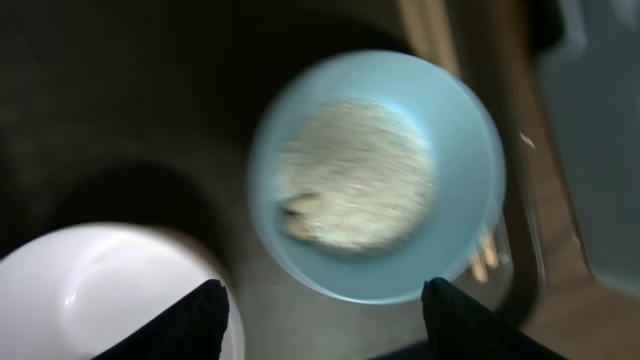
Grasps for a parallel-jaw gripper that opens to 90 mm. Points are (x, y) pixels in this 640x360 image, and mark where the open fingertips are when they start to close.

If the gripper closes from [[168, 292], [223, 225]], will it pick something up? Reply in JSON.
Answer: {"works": true}

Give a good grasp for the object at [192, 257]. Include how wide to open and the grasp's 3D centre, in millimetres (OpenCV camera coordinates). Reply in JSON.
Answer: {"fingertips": [[180, 280], [216, 241]], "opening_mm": 30, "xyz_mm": [-70, 45, 183]}

